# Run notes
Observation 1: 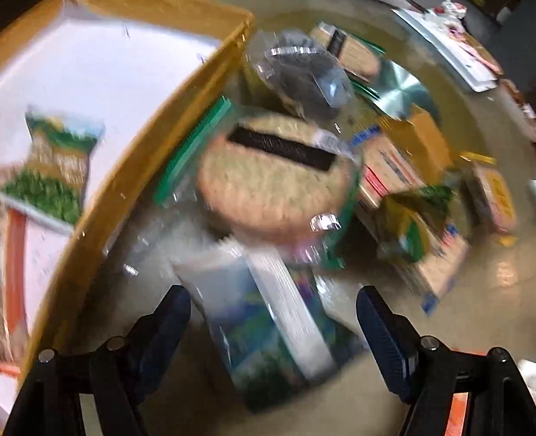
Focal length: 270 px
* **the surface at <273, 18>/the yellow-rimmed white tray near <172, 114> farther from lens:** The surface at <273, 18>
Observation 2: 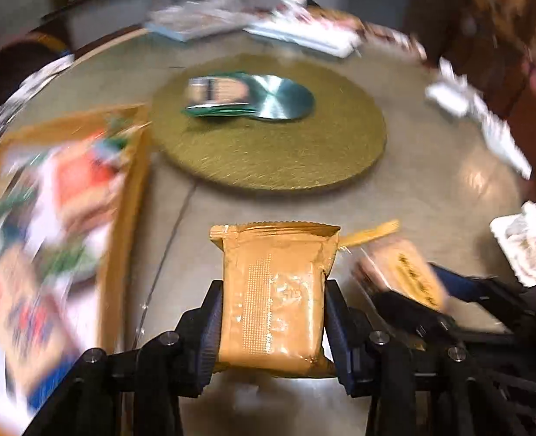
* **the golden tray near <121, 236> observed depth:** 16.5 cm
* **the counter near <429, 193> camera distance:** 30.2 cm
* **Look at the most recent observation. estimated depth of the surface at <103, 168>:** 20.5 cm
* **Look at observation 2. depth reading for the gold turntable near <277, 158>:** 28.1 cm
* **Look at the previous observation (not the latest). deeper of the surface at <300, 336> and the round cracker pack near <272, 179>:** The round cracker pack near <272, 179>
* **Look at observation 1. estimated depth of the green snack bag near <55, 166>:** 10.1 cm
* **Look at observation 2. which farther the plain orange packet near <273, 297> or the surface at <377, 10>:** The surface at <377, 10>
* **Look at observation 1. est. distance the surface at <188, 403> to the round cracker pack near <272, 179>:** 14.0 cm
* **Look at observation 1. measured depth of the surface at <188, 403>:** 12.9 cm
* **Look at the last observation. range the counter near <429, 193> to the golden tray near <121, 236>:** 34.3 cm
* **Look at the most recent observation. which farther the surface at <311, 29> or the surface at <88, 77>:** The surface at <311, 29>
